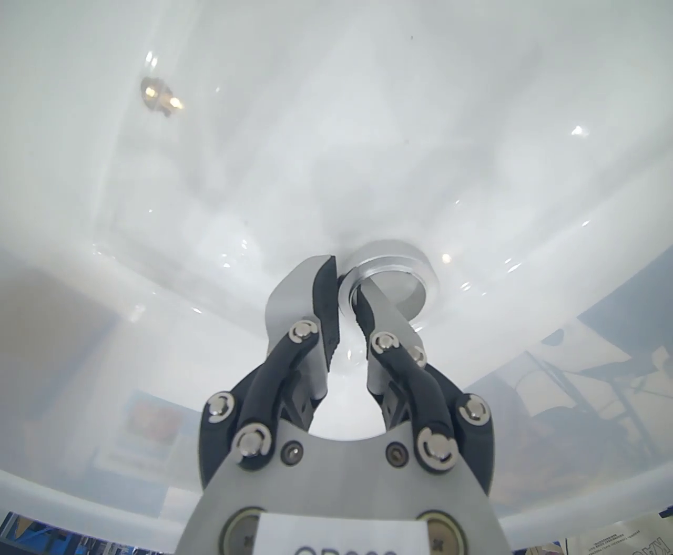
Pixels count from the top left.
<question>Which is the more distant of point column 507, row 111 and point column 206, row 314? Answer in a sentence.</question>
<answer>Point column 206, row 314 is further.</answer>
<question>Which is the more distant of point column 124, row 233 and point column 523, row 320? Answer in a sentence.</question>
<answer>Point column 523, row 320 is further.</answer>
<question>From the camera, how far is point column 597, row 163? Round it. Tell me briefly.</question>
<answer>Roughly 4 inches from the viewpoint.</answer>
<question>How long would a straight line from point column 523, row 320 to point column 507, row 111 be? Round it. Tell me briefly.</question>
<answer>Straight line: 5 inches.</answer>
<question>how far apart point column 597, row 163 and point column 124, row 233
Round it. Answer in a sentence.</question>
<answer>My estimate is 8 inches.</answer>
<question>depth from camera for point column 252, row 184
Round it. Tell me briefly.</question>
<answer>About 4 inches from the camera.</answer>
